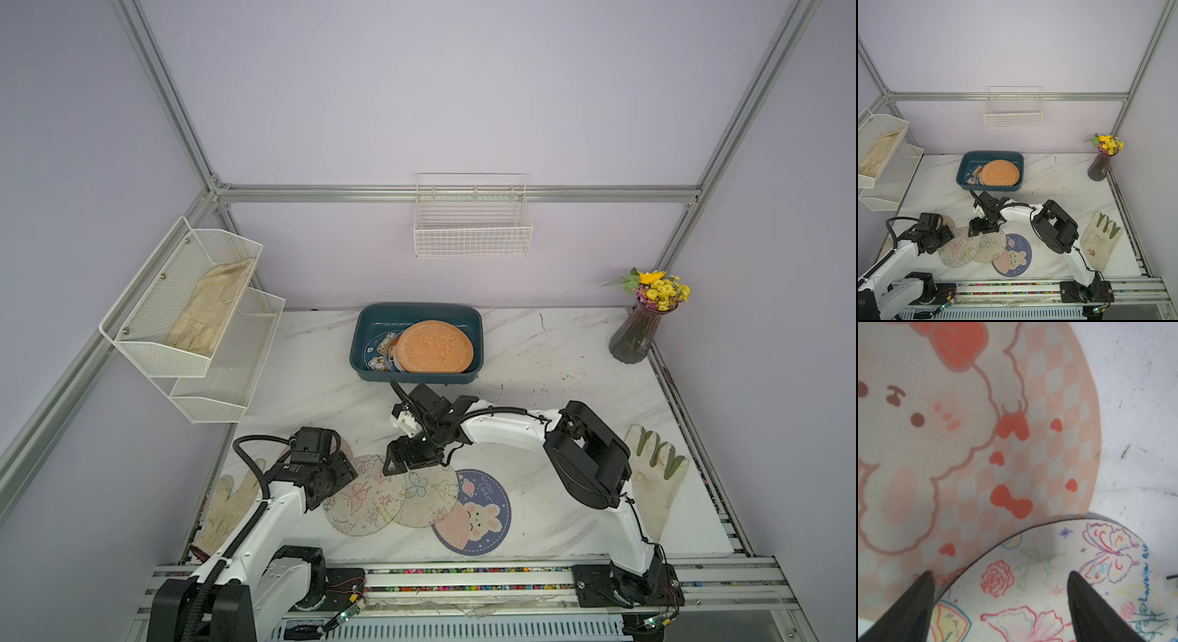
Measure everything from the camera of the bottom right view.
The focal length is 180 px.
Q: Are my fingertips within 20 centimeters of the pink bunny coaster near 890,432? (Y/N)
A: Y
